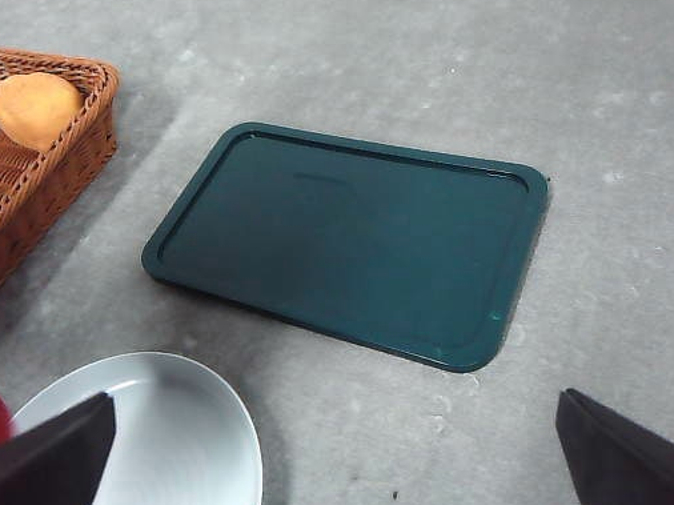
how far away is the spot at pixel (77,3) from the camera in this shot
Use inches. The depth is 27.7 in.
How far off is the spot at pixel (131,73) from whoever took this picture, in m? Approximately 0.600 m.
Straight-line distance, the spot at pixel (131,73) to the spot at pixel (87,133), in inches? Looks like 5.8 in.
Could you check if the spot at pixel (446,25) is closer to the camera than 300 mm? no
